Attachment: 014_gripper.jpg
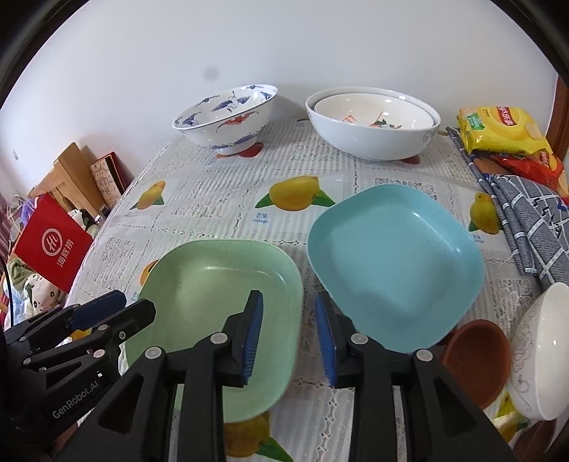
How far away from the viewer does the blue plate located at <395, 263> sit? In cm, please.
17.6cm
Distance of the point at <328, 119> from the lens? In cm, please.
22.0cm
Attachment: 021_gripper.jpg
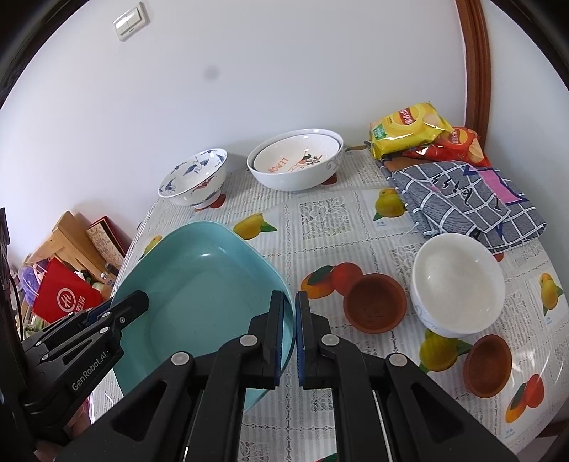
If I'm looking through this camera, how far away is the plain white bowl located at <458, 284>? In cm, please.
21.7cm
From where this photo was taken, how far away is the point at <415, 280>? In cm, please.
19.1cm
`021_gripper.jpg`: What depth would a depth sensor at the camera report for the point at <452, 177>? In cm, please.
28.4cm
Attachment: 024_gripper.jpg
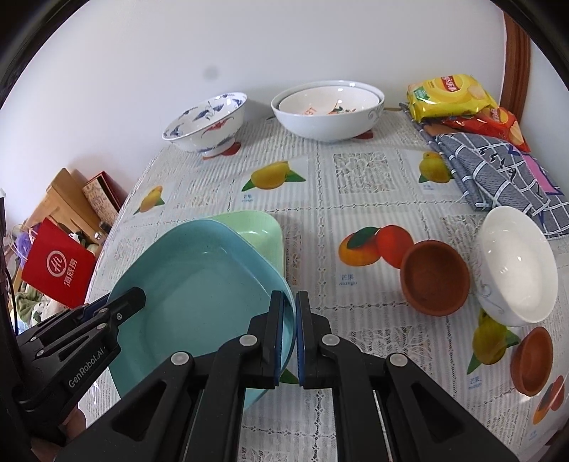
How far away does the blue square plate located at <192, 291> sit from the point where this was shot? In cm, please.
16.0cm
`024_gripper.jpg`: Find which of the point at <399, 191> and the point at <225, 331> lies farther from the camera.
the point at <399, 191>
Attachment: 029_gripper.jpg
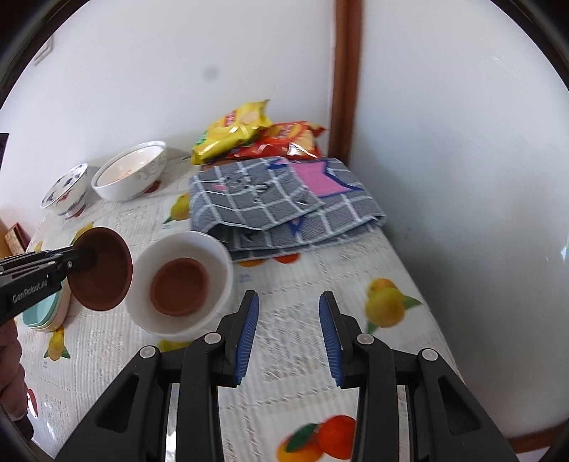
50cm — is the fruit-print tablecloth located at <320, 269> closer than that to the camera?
yes
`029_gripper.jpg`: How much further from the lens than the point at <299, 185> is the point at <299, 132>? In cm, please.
6.0cm
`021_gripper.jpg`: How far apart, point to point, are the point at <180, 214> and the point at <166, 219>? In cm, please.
4.8cm
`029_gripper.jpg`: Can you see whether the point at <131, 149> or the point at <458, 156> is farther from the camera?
the point at <131, 149>
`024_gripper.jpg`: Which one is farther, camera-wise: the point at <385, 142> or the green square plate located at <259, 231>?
the point at <385, 142>
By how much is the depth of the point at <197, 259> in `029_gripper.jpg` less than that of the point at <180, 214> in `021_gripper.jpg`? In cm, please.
24.7cm
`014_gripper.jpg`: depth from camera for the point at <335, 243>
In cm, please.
19.1cm
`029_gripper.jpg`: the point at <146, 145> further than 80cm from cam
no
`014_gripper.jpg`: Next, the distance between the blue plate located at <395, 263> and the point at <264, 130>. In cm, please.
32.8cm
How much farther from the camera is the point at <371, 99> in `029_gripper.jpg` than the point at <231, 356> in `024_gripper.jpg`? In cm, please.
33.5cm
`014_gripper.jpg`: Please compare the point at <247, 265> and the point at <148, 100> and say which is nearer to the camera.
the point at <247, 265>
